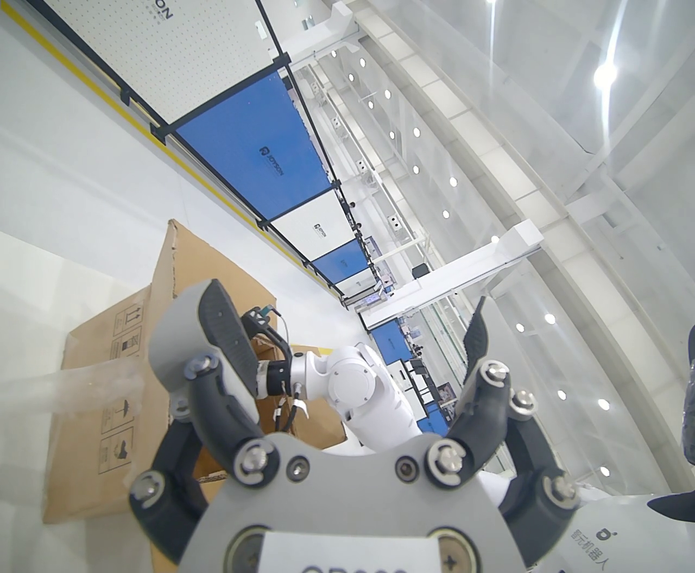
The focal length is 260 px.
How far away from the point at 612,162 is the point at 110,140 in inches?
262.14

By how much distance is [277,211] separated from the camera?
3.08m

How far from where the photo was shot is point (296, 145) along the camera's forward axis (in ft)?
8.12

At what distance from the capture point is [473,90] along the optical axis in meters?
5.62

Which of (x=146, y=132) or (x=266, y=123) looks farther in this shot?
(x=266, y=123)

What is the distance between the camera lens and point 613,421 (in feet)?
16.88

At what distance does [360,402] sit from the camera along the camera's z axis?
0.40 metres

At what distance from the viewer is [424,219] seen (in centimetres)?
797.6

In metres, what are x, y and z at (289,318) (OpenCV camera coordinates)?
(-0.676, 0.341, 2.792)

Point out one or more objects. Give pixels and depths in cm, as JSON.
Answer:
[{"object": "box", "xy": [109, 347], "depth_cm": 30.0}]

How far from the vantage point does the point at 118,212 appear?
123.1cm

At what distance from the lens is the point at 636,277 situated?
14.853 feet

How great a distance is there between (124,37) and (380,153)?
25.159 feet

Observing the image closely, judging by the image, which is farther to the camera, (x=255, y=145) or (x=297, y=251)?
(x=297, y=251)

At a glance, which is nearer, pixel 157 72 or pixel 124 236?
pixel 124 236

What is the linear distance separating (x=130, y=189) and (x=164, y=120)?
0.84m

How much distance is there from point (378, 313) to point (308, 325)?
3.57m

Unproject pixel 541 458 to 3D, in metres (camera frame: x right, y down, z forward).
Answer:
(0.053, 0.048, 0.069)
